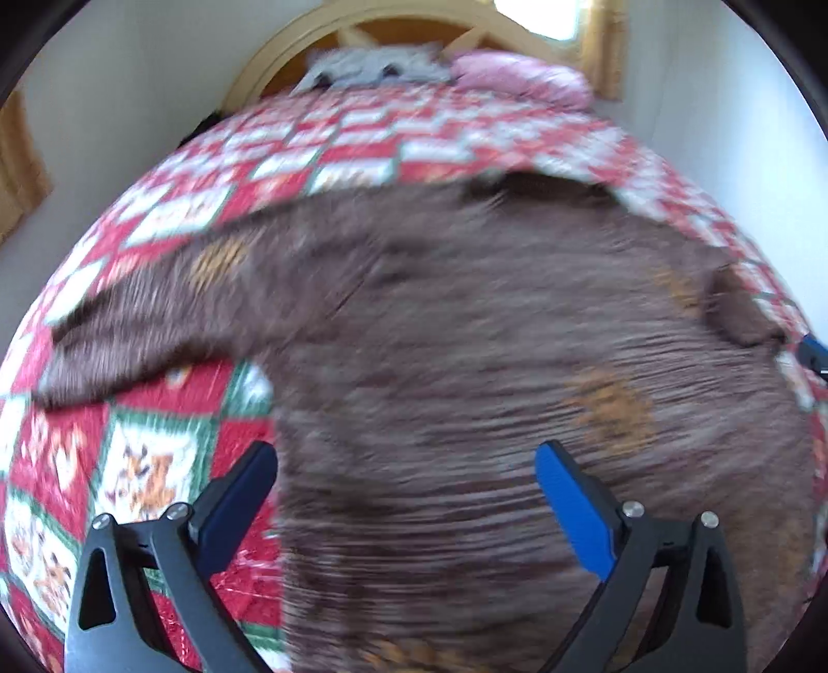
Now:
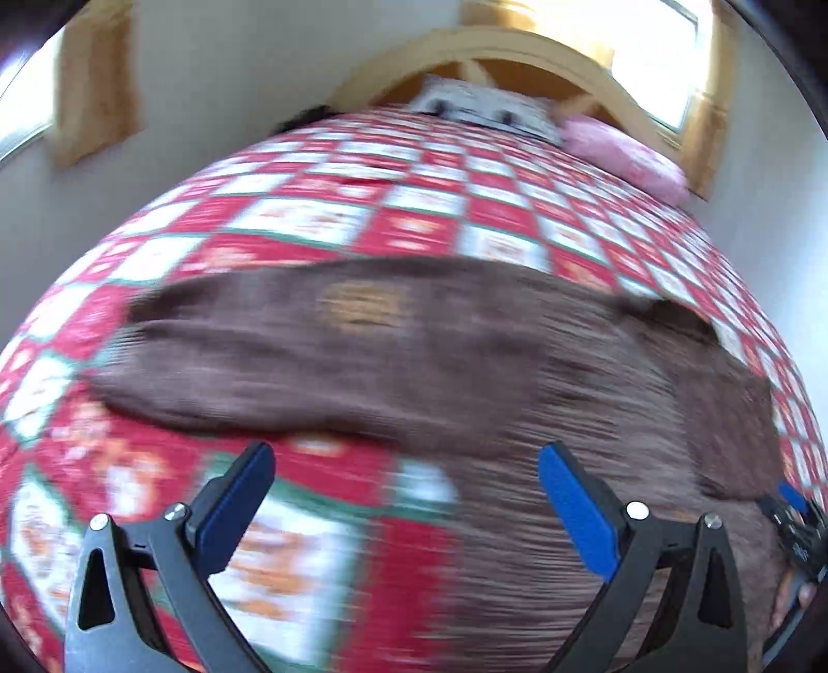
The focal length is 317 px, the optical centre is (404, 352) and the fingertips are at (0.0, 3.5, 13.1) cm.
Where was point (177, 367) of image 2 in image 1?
[89, 359]
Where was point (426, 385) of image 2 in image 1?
[261, 300]
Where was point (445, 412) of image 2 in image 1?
[276, 316]
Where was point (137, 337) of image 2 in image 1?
[64, 351]
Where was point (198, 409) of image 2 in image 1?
[101, 381]
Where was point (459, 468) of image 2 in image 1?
[286, 358]
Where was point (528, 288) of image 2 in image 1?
[364, 198]
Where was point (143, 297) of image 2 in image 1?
[65, 320]
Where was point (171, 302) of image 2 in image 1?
[84, 315]
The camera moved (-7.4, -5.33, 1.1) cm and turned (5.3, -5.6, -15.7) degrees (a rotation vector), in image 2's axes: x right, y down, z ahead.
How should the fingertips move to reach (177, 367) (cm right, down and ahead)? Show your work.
Match in image 1: (89, 359)
Lens distortion: too large to triangulate
Depth ≈ 16.3 cm
Right of the camera ≈ -14.3 cm
Down from the camera ≈ 0.9 cm
Offset = (right, down, depth) − fingertips = (-14.3, 0.9, 16.3) − (0.0, 3.5, 13.1) = (-14.3, -2.6, 3.2) cm
Would closing now pinch that exact spot? no
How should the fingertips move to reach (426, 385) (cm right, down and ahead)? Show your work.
Match in image 1: (261, 300)
Lens distortion: too large to triangulate
Depth ≈ 17.8 cm
Right of the camera = (x − centre x) × depth ÷ focal length = (426 − 404) × 17.8 ÷ 317 = 1.2 cm
Down from the camera = (y − centre y) × depth ÷ focal length = (385 − 352) × 17.8 ÷ 317 = 1.9 cm
Offset = (right, down, depth) − fingertips = (1.2, 1.9, 17.8) − (0.0, 3.5, 13.1) = (1.2, -1.6, 4.7) cm
Would closing now pinch that exact spot? no
